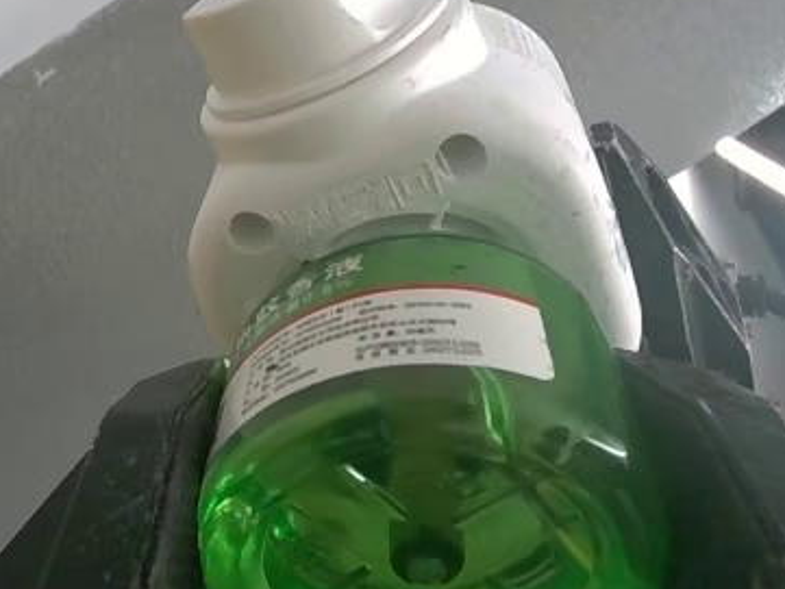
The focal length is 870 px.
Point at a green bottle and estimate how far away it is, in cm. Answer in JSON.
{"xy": [422, 514], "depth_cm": 7.4}
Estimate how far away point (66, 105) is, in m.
0.66
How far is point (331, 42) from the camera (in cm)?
8.9
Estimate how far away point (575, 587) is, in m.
0.08
